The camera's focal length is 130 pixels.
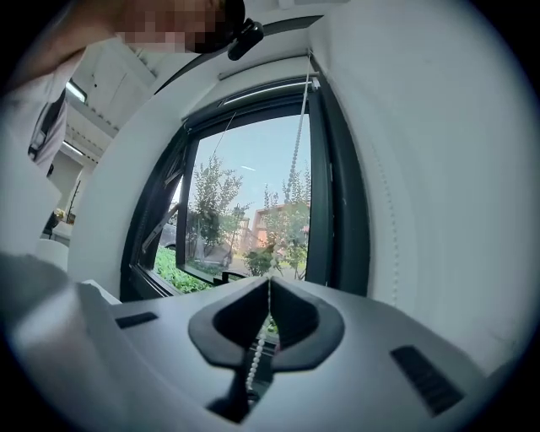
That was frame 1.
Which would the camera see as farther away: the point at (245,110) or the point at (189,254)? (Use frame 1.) The point at (189,254)
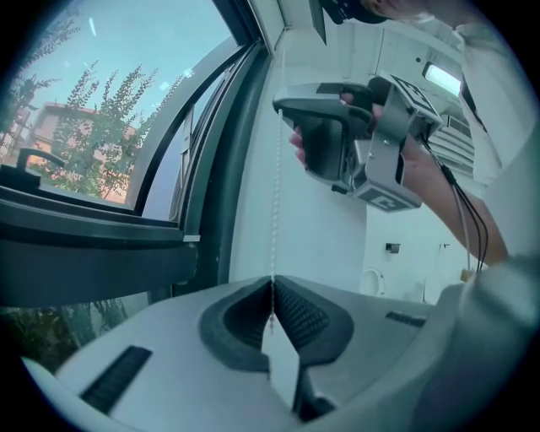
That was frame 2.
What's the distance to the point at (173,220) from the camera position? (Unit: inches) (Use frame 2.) 6.9 in
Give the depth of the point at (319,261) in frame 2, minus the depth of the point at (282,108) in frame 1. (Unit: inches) -9.9 in
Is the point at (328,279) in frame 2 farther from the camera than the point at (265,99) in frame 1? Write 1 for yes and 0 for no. 0
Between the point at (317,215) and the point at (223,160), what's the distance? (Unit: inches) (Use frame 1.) 21.1 in
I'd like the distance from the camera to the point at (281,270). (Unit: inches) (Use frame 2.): 8.0 in
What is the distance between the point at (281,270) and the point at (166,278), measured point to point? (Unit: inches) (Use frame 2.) 7.3 in
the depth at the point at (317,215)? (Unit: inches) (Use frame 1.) 8.5 in
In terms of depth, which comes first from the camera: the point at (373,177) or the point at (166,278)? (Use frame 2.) The point at (373,177)
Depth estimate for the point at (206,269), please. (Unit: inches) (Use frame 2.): 8.0 in
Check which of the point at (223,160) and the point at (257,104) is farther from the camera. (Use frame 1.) The point at (223,160)
